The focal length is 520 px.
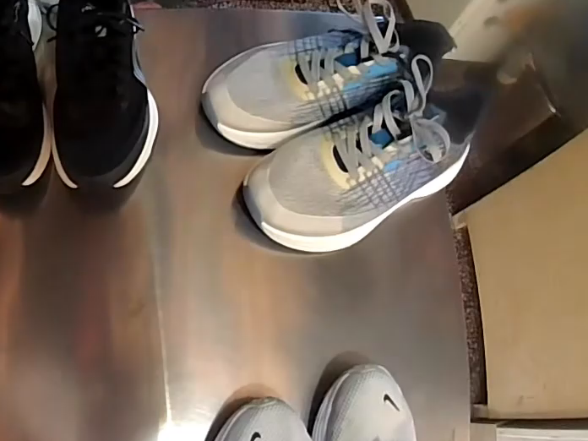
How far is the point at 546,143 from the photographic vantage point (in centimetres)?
168.9

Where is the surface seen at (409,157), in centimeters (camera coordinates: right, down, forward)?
(11.9, -6.0, 51.4)

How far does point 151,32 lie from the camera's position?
1680mm

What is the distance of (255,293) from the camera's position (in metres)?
1.830

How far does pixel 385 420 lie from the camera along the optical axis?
1.494 feet

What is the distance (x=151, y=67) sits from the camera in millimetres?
1651

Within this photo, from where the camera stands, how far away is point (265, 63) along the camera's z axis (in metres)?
0.523

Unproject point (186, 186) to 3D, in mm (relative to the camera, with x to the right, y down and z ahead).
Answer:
(-365, -116, 1735)

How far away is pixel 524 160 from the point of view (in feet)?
5.822

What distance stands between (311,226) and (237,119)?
0.127 meters

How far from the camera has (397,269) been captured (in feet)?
6.161

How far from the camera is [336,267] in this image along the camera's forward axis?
6.150 feet

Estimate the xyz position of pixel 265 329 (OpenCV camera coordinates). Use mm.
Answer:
(-88, 367, 1768)
